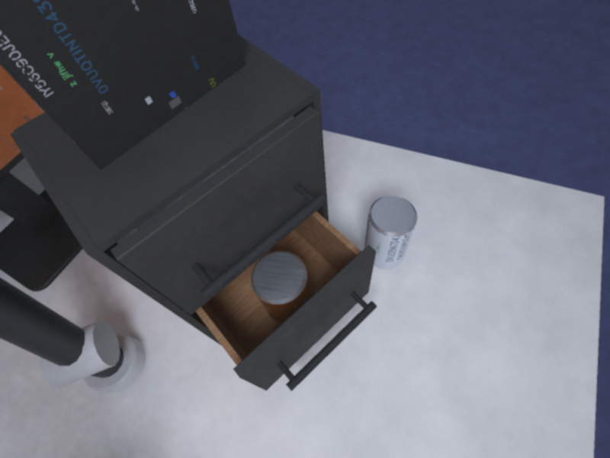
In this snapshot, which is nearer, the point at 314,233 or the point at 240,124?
the point at 240,124

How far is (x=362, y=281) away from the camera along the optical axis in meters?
0.479

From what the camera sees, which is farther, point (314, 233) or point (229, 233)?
point (314, 233)

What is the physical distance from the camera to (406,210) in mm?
492

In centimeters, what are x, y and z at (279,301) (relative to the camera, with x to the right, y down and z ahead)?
(-3.2, 9.1, 44.9)

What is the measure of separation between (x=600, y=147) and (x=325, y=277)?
4.976ft

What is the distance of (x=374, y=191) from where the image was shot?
657 millimetres

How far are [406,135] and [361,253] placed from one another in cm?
129.3

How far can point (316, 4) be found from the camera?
83.81 inches

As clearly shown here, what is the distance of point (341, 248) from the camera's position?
19.15 inches

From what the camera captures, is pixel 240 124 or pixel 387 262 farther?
pixel 387 262

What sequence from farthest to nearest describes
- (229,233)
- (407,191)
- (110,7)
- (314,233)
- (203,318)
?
(407,191) > (314,233) > (203,318) > (229,233) > (110,7)

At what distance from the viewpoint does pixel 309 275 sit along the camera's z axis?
0.578 m

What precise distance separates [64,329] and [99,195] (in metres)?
0.223

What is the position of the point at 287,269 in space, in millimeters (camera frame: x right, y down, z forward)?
(-22, 53, 467)

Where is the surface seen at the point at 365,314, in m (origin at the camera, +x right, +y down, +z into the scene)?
(0.078, 0.110, 0.461)

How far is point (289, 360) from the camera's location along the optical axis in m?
0.480

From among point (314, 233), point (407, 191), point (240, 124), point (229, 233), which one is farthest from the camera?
point (407, 191)

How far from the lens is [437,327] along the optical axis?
1.745ft

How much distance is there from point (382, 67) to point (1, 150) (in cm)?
167.3

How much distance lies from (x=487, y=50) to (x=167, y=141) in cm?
198.7

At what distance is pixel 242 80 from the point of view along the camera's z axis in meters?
0.336

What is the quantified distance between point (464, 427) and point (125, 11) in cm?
56.8
